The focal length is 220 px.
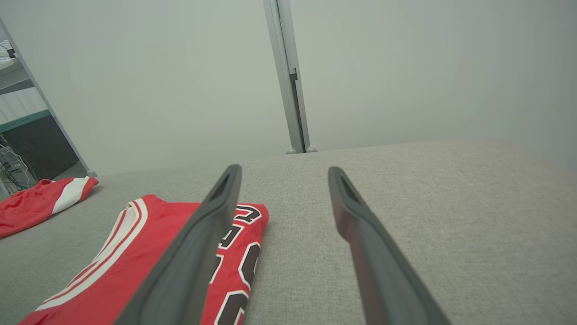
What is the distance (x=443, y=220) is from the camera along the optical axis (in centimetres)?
23.5

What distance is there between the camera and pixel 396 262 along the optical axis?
0.063m

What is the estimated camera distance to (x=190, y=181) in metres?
0.427

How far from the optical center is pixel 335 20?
569 millimetres

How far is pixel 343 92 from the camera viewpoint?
2.140 feet

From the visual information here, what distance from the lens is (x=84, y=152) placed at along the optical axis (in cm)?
96.5

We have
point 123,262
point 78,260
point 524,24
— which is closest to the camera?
point 123,262

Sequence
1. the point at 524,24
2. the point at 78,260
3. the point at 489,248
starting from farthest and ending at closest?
the point at 524,24 → the point at 78,260 → the point at 489,248

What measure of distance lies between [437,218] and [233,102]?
0.651 m

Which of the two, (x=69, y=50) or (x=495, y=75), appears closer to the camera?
(x=495, y=75)

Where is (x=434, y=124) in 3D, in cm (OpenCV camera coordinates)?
(44.4, -10.4, 64.8)

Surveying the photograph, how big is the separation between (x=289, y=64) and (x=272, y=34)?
93 millimetres

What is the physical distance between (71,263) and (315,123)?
2.079 feet

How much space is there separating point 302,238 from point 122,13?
853 millimetres

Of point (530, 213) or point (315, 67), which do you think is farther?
point (315, 67)

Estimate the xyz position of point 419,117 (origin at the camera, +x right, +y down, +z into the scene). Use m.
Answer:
(0.396, -0.126, 0.647)

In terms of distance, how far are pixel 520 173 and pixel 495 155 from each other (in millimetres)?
57

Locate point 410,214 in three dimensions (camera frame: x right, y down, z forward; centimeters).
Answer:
(14.2, 6.3, 24.9)

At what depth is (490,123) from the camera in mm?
616

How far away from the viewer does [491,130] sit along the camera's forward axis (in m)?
0.624

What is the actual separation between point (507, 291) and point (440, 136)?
0.604 metres

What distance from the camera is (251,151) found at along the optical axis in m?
0.806

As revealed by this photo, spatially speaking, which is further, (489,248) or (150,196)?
(150,196)
